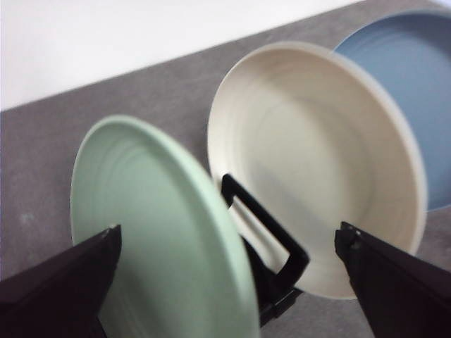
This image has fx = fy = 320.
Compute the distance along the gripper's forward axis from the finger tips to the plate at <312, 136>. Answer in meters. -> 0.139 meters more.
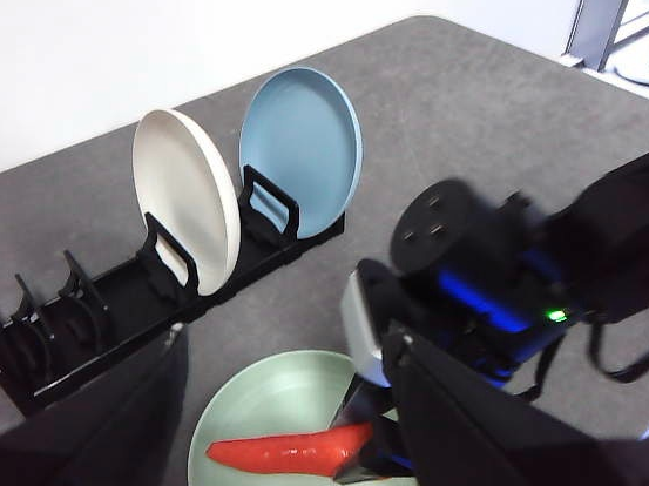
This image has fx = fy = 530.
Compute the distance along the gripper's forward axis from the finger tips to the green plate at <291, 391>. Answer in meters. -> 0.312 meters more.
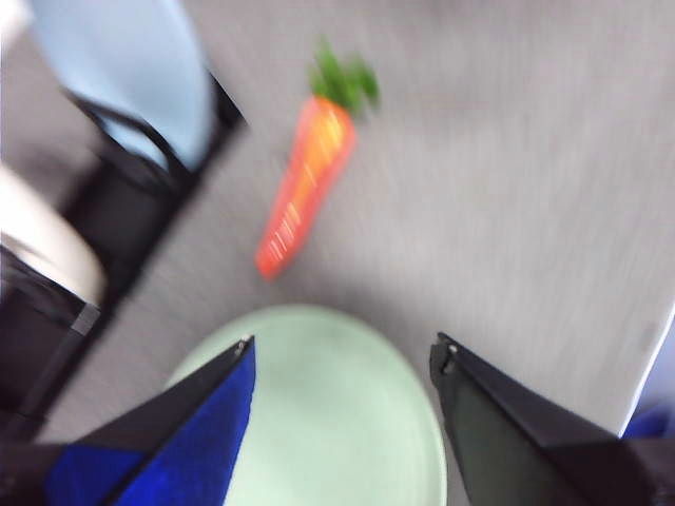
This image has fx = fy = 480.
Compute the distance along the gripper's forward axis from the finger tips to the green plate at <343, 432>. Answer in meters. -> 0.138 meters more.
